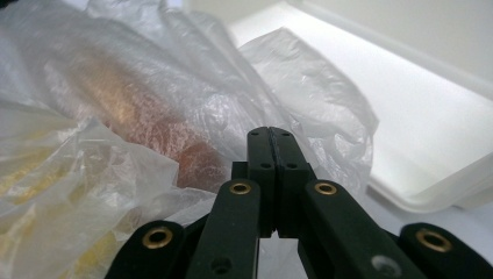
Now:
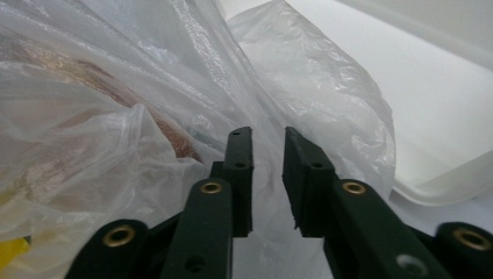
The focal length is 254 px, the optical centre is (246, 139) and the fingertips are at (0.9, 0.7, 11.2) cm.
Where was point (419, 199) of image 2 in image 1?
[407, 207]
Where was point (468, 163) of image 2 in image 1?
[453, 177]
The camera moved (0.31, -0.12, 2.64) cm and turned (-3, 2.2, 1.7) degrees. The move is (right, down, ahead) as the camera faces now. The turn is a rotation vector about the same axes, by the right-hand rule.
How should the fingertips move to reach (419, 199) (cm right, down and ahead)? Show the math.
Match in image 1: (407, 207)
Lens distortion: small
With the camera's turn undone = (407, 207) rotated by (3, -2.2, -1.7) degrees = (394, 187)
Parallax in x = 394 - 419 = -25 px
Pixels from centre = 394 - 246 = 148 px
Depth = (focal length * move right - pixels from centre * move ahead) / parallax = (254 * 0.31 - 148 * 2.64) / (-25) = (78.74 - 390.72) / (-25) = -311.98 / (-25) = 12.5 cm
Right of the camera = (x - centre x) * depth / focal length = (419 - 246) * 12.5 / 254 = 8.5 cm
Down from the camera = (y - centre y) * depth / focal length = (199 - 139) * 12.5 / 254 = 3.0 cm
From the fingertips = (right, down, depth) - fingertips = (8.5, 3.0, 12.5) - (0.9, 0.7, 11.2) = (7.6, 2.3, 1.3) cm
Between the fingers? no
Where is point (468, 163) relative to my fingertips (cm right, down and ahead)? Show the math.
Match in image 1: (453, 177)
Lens distortion: small
With the camera's turn undone = (453, 177) rotated by (3, -2.2, -1.7) degrees = (437, 157)
Parallax in x = 437 - 468 = -31 px
Pixels from centre = 437 - 246 = 191 px
Depth = (focal length * move right - pixels from centre * move ahead) / parallax = (254 * 0.31 - 191 * 2.64) / (-31) = (78.74 - 504.24) / (-31) = -425.5 / (-31) = 13.7 cm
Right of the camera = (x - centre x) * depth / focal length = (468 - 246) * 13.7 / 254 = 12.0 cm
Down from the camera = (y - centre y) * depth / focal length = (163 - 139) * 13.7 / 254 = 1.3 cm
From the fingertips = (right, down, depth) - fingertips = (12.0, 1.3, 13.7) - (0.9, 0.7, 11.2) = (11.1, 0.6, 2.5) cm
Between the fingers? no
